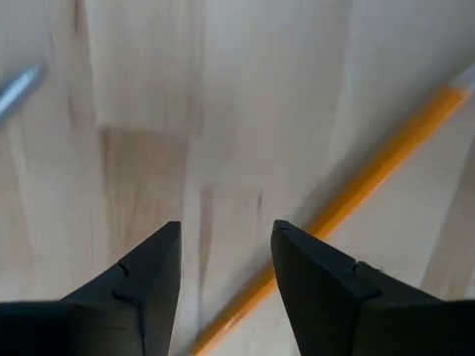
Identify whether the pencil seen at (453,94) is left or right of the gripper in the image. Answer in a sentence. The side of the gripper that the pencil seen at (453,94) is on is the right.
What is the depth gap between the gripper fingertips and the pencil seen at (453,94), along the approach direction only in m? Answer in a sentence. Measured along the approach axis, the fingertips are short of the pencil seen at (453,94) by 0.008 m.
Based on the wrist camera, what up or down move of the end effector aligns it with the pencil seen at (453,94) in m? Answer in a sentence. The vertical component of the pencil seen at (453,94)'s offset from the gripper axis, in the wrist image, is 0.045 m up.
